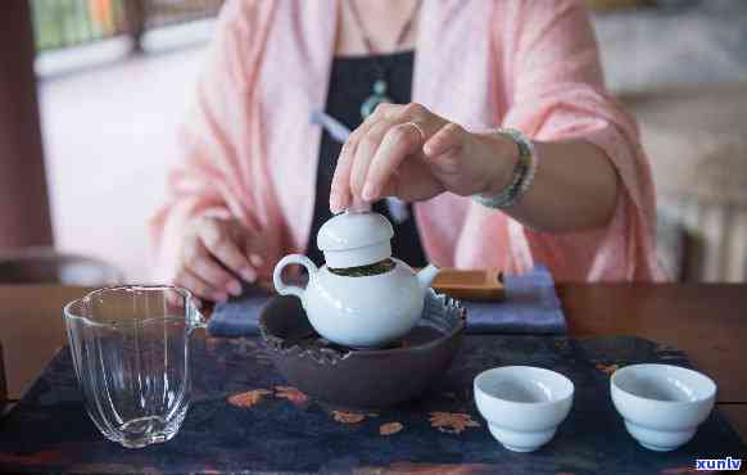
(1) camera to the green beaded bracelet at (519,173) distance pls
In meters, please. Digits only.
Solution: 1.031
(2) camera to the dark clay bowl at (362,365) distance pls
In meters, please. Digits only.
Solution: 0.764
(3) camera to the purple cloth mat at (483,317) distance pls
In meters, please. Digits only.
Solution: 0.976
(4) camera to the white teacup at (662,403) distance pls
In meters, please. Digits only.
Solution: 0.734
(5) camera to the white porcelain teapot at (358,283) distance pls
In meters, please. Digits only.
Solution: 0.800
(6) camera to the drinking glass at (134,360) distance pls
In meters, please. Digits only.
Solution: 0.791
